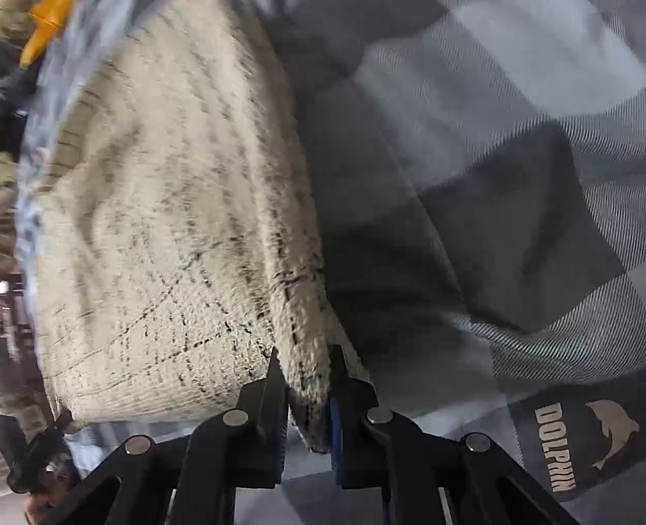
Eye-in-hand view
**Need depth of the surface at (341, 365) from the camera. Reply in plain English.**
I'd say 10.0 centimetres.

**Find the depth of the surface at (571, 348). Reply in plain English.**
Approximately 9.3 centimetres.

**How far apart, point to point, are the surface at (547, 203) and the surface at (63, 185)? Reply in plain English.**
It's about 39.7 centimetres.

